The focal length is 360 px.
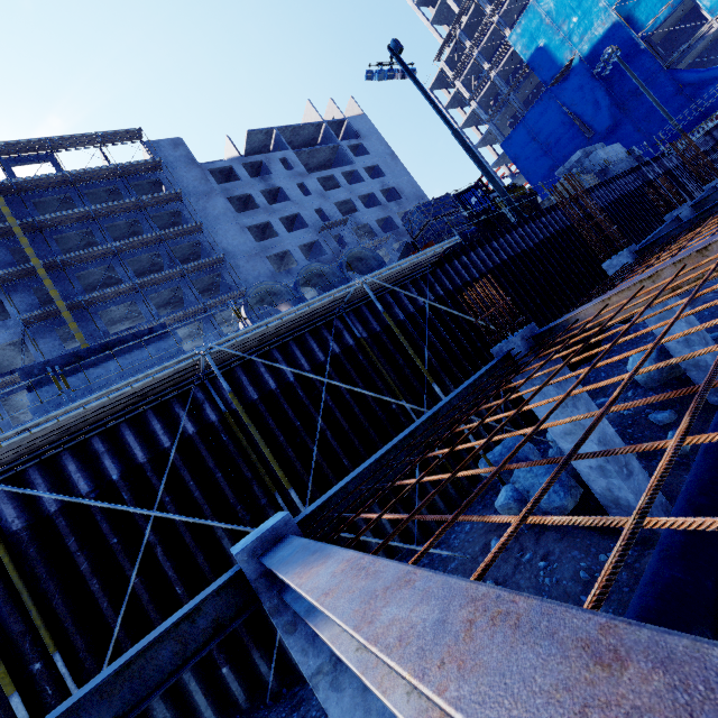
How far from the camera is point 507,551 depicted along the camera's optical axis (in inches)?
260

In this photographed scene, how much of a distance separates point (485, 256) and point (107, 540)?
13667 millimetres

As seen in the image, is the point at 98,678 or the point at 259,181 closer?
the point at 98,678

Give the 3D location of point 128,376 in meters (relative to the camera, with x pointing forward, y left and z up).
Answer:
(10.48, 6.73, -0.51)

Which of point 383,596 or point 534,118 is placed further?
point 534,118

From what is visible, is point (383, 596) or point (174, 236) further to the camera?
point (174, 236)

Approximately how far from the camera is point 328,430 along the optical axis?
872cm

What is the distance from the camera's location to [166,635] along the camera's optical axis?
314cm

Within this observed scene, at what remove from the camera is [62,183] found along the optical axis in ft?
105

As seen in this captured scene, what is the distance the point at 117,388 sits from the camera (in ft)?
20.0

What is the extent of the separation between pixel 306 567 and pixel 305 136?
58.1m

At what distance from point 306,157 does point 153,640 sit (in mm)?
53658

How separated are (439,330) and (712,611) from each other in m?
8.54

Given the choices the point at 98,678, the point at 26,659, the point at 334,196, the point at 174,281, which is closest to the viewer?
the point at 98,678

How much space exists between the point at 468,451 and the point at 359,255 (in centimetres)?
722

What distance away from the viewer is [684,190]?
24.5m

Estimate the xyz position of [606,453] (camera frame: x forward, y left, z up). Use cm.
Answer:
(162, -111, -43)

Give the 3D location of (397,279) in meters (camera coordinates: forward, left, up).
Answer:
(11.55, -1.24, 2.54)

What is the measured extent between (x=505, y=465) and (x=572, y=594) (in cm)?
486

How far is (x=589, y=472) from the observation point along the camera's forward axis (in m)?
5.96

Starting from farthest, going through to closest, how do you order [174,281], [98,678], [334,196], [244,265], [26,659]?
[334,196]
[244,265]
[174,281]
[26,659]
[98,678]

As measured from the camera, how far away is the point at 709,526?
976mm

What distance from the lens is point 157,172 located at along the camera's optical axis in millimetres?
36500
